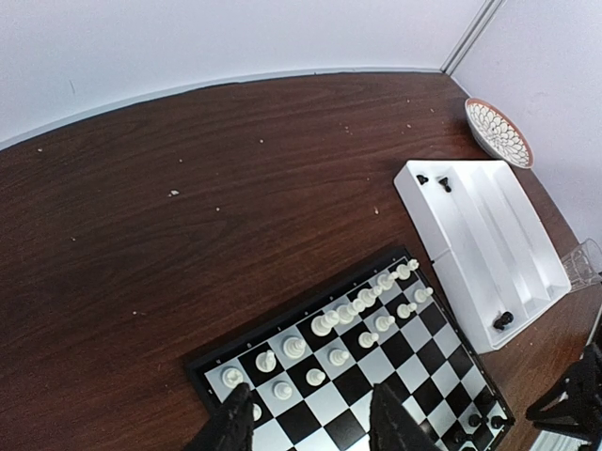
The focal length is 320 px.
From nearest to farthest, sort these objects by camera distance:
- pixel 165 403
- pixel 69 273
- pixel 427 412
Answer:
pixel 165 403, pixel 69 273, pixel 427 412

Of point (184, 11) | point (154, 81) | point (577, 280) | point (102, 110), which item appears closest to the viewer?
point (184, 11)

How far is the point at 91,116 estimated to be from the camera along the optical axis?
35.3cm

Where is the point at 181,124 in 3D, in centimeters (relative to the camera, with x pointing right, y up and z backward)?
(-17.2, 15.0, -38.5)

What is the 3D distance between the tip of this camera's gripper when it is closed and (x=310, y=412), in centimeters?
19.2

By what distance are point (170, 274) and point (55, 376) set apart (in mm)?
158

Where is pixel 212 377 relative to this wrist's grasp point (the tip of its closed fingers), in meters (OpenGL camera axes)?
(-0.084, -0.069, -0.152)

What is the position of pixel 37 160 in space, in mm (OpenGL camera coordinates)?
(-351, 98, -297)

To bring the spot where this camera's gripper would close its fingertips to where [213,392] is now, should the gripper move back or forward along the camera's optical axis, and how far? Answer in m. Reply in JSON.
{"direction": "forward", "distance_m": 0.147}

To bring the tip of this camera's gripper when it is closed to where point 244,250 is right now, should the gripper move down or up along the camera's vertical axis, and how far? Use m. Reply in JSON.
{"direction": "up", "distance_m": 0.038}

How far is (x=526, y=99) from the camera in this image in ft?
2.030

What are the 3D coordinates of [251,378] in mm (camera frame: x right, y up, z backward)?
(-50, -124, -255)

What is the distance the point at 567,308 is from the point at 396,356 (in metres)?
0.422

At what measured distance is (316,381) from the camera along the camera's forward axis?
0.862 feet

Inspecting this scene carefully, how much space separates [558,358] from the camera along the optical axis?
387 mm

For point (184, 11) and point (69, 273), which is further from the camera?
point (184, 11)

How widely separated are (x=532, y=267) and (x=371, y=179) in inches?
11.91

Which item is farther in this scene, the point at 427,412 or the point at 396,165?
the point at 396,165

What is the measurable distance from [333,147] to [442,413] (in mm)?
372

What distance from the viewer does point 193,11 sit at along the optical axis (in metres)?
0.337

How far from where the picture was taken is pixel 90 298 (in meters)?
0.255

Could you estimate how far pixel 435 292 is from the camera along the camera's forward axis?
35.4 centimetres

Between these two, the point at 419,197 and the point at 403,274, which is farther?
the point at 419,197

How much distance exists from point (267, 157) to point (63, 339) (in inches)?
12.52

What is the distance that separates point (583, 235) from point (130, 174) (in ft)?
3.035

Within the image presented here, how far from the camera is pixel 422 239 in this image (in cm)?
40.1

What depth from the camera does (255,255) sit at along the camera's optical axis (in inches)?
12.98
